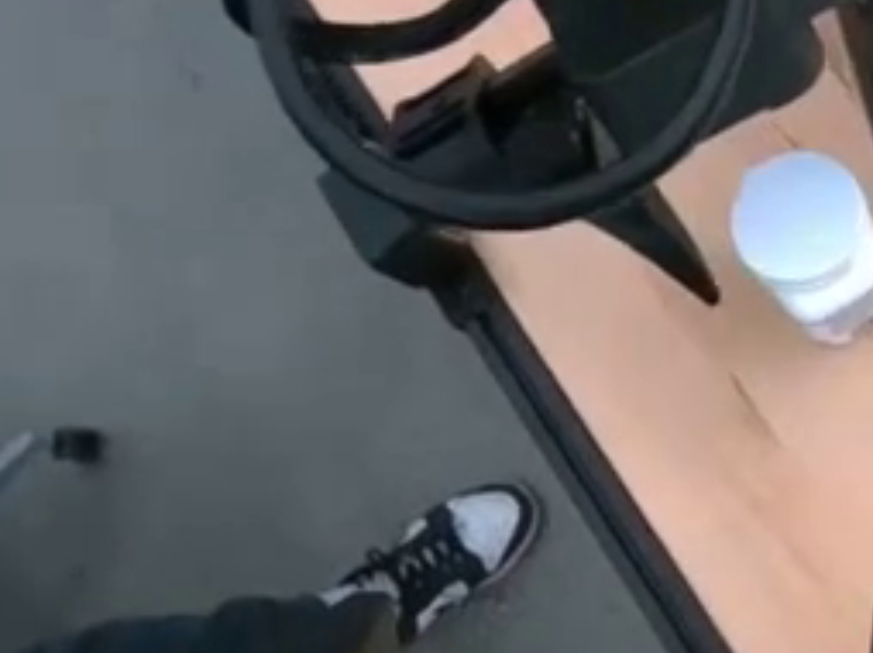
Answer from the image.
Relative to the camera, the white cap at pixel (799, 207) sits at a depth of 12.7 in.
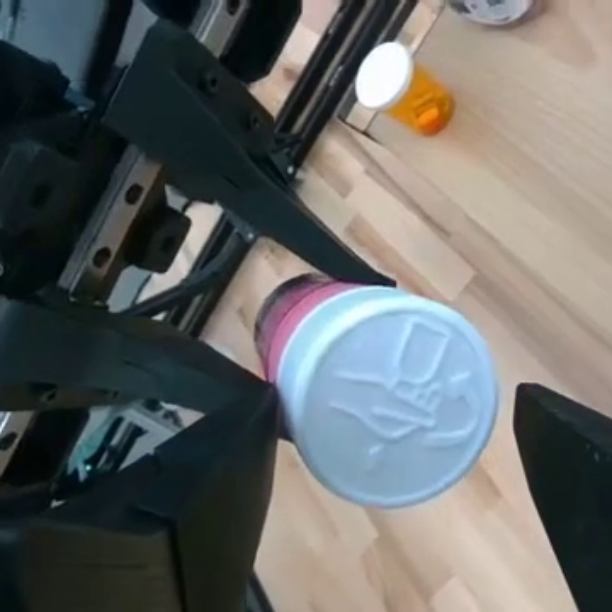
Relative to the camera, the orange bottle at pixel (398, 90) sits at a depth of 14.5 in.
